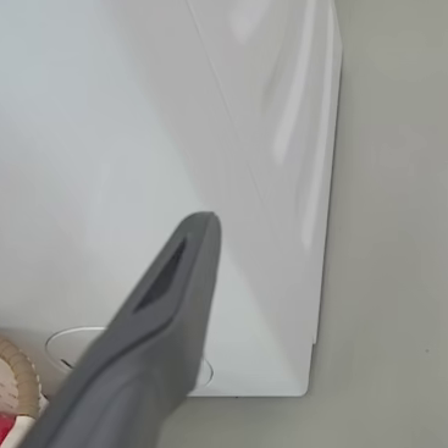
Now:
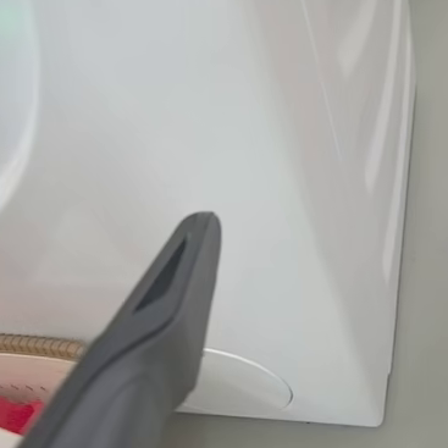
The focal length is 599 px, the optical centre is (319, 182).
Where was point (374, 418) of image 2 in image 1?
[298, 387]
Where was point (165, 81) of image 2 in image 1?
[23, 47]
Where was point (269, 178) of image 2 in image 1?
[150, 148]
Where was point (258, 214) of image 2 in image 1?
[145, 186]
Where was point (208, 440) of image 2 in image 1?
hidden
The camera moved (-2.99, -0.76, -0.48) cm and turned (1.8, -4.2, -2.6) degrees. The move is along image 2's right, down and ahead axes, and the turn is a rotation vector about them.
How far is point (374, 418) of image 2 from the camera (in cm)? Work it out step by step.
In image 1: (298, 387)
Lens distortion: small
Corrected for the turn = (298, 387) rotated by (-1.8, 4.2, 2.6) degrees = (332, 408)
Shift in x = 332 - 374 = -42 px
Pixels from centre = 332 - 319 = 13 px
Depth = (focal length · move right - pixels from centre · move ahead) / shift = (599 · (-2.99) - 13 · (-0.48)) / (-42) = (-1791.01 - (-6.24)) / (-42) = -1784.77 / (-42) = 42.5 cm
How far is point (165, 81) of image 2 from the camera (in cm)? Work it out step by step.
In image 1: (23, 47)
Lens distortion: small
Corrected for the turn = (23, 47) rotated by (-1.8, 4.2, 2.6) degrees = (83, 59)
Shift in x = 83 - 165 = -82 px
Pixels from centre = 83 - 319 = -236 px
Depth = (focal length · move right - pixels from centre · move ahead) / shift = (599 · (-2.99) - (-236) · (-0.48)) / (-82) = (-1791.01 - 113.28) / (-82) = -1904.29 / (-82) = 23.2 cm
